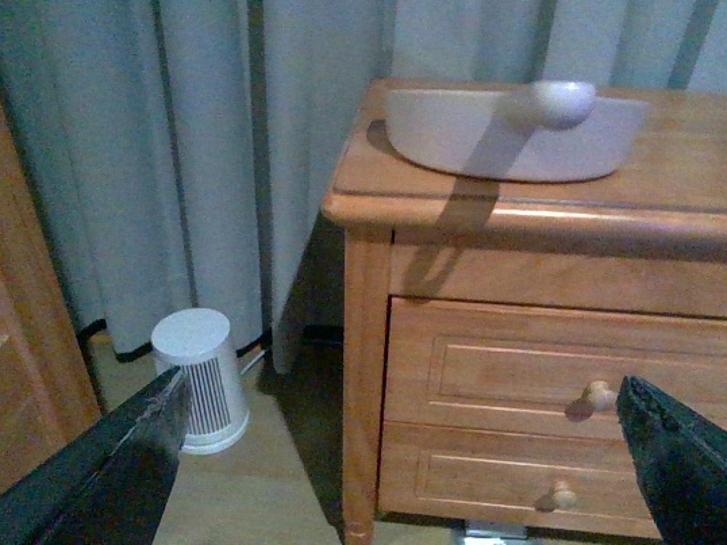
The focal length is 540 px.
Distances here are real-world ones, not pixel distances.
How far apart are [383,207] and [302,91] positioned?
0.402 m

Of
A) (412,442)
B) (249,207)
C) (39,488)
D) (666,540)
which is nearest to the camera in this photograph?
(39,488)

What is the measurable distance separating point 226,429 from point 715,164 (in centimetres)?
68.4

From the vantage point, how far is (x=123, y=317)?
875 millimetres

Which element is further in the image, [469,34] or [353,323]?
[469,34]

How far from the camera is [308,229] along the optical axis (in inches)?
32.72

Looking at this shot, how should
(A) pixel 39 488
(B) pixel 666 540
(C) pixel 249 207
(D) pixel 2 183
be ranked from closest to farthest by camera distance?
(A) pixel 39 488 → (B) pixel 666 540 → (D) pixel 2 183 → (C) pixel 249 207

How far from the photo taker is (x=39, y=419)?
0.452 meters

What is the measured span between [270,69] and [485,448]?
1.696ft

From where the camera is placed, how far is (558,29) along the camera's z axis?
662 mm

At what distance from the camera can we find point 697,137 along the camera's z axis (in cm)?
52.3

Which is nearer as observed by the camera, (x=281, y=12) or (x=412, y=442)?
(x=412, y=442)

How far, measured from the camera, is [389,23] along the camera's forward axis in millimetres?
678

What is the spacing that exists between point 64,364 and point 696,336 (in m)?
0.529

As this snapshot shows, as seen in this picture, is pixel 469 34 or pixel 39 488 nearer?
pixel 39 488

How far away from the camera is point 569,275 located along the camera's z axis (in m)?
0.396

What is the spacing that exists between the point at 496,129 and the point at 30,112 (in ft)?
2.237

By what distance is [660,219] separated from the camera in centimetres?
36.3

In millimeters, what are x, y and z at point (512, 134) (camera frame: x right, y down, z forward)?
(102, -94, 371)

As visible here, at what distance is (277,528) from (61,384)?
33.7cm

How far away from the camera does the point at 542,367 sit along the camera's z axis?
0.453 m

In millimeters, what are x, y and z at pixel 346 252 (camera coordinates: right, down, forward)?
(-13, -15, 403)

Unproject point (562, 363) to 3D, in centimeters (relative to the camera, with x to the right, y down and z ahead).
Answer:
(16.5, 7.5, 44.9)
